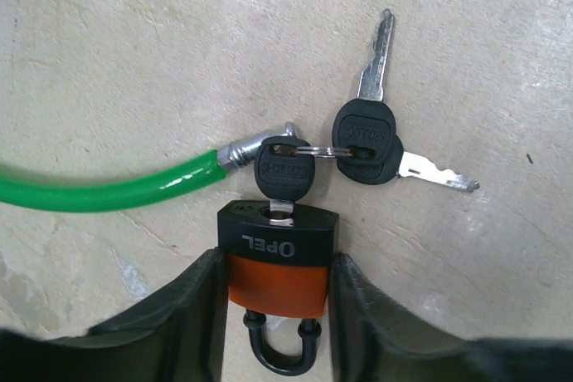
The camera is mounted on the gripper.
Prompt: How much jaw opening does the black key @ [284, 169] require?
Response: 2.2 centimeters

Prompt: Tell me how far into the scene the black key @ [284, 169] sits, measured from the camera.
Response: 13.0 centimeters

